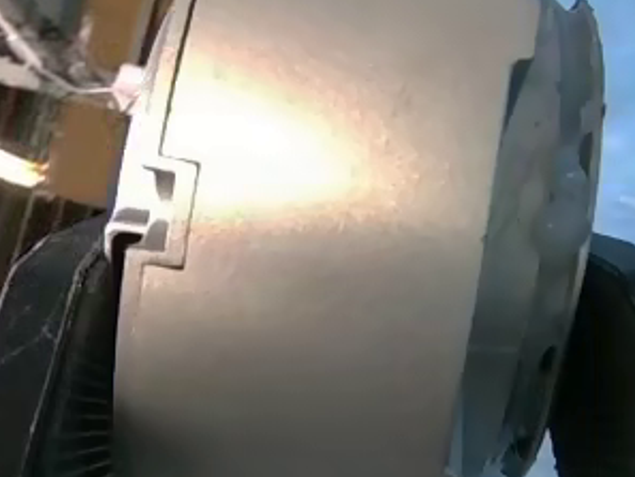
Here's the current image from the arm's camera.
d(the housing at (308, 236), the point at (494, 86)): 0.021m
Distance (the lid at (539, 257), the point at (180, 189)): 0.033m
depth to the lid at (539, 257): 0.080m
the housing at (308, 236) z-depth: 0.073m
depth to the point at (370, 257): 0.073m
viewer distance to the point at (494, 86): 0.074m
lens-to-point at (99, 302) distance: 0.082m
